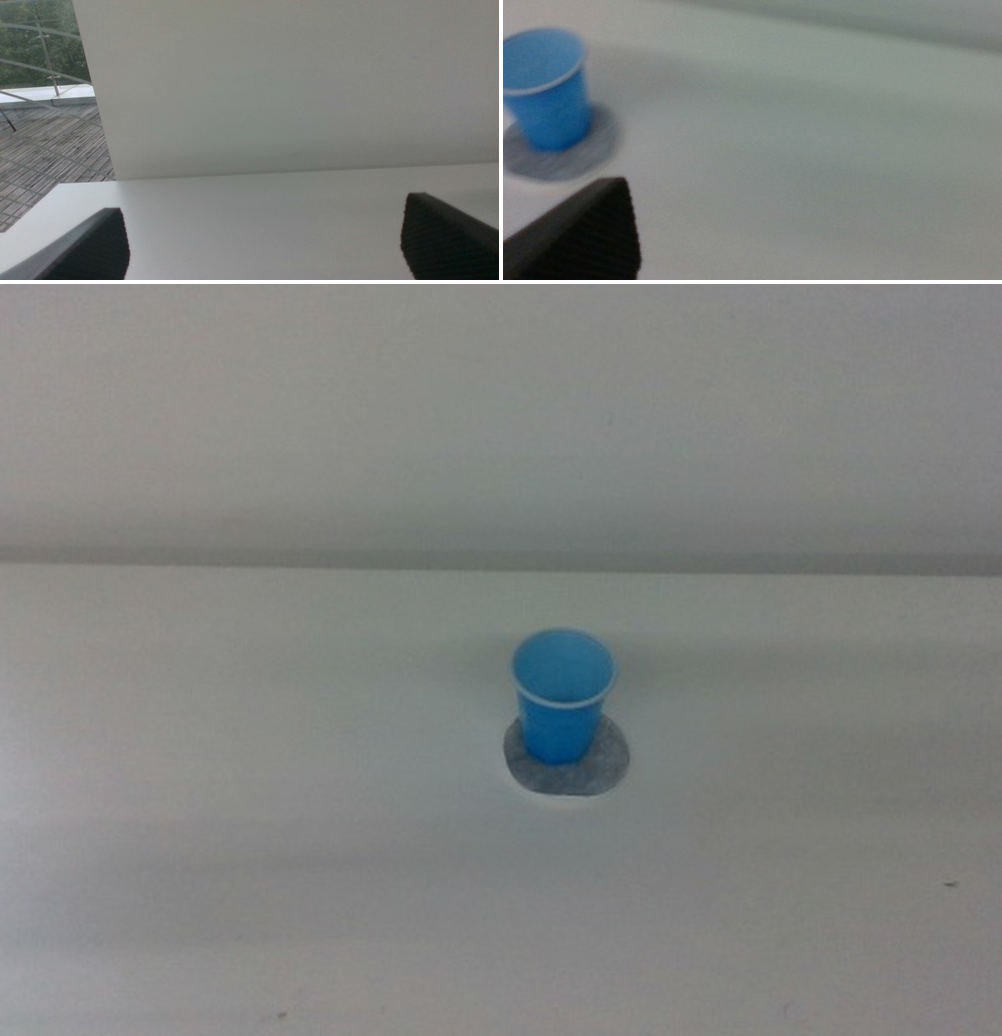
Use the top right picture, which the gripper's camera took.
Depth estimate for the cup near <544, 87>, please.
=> ~0.404 m
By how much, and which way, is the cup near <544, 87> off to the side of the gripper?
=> left 0.215 m
